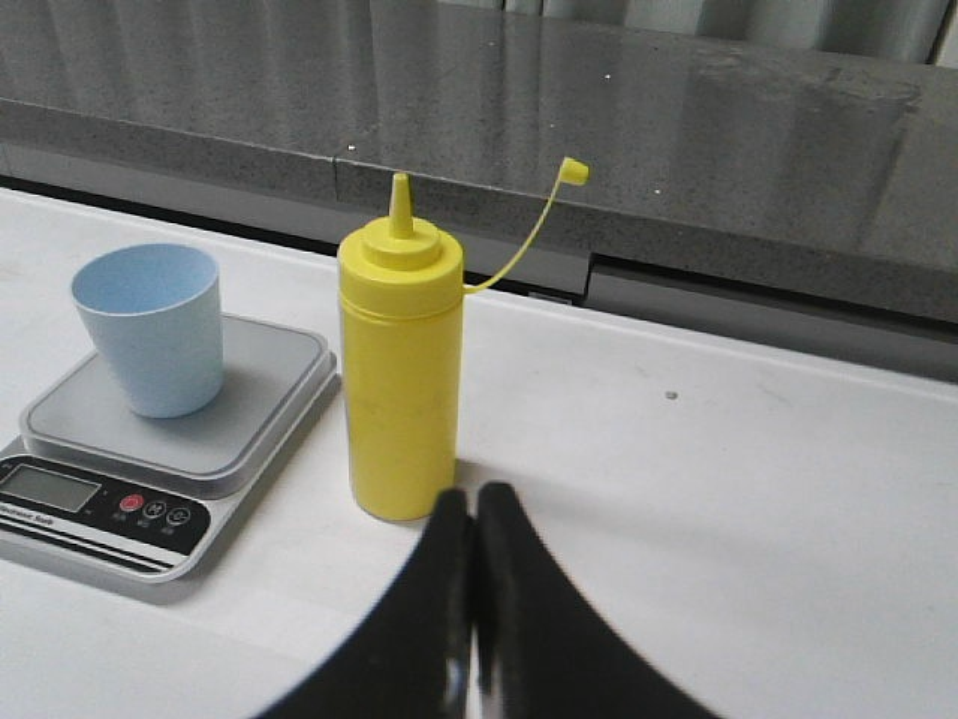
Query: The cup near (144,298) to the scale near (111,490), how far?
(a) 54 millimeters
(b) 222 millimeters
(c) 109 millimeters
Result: (c)
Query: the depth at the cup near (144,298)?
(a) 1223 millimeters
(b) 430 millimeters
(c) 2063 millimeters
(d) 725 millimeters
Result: (b)
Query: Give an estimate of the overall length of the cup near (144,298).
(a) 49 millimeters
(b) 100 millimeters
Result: (b)
